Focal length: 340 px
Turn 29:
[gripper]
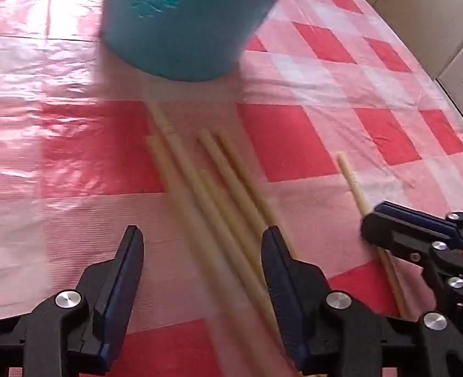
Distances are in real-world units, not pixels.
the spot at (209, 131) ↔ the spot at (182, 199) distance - 4.7 cm
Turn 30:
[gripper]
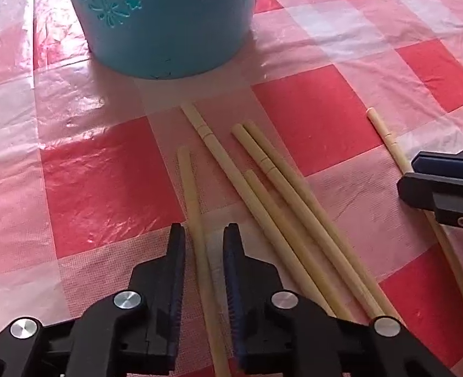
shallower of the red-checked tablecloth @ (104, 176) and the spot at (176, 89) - the red-checked tablecloth @ (104, 176)
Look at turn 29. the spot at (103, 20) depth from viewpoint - 17.6 cm
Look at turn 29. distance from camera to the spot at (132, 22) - 16.0 cm
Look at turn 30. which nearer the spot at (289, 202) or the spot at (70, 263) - the spot at (70, 263)
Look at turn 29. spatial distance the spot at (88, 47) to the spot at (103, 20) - 2.0 cm
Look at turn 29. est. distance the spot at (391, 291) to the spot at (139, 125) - 16.3 cm
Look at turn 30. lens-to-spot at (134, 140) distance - 14.9 cm
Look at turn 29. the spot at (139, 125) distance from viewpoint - 16.2 cm
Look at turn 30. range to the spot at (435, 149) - 16.2 cm
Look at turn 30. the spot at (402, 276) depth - 13.2 cm
